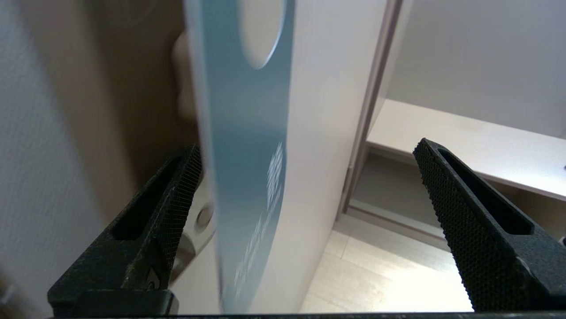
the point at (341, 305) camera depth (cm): 98
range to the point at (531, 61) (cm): 114
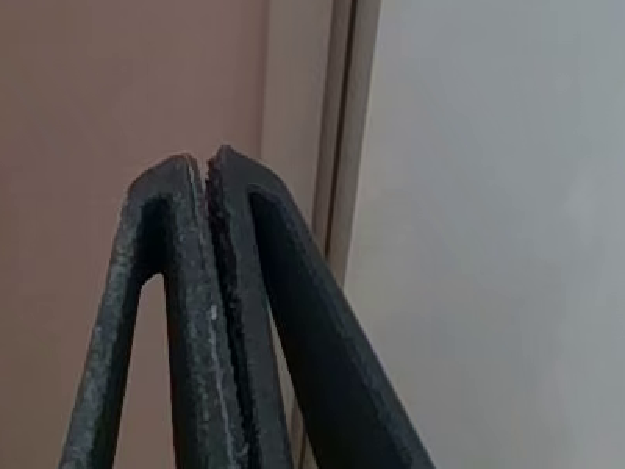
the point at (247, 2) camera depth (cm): 55
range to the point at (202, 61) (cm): 57
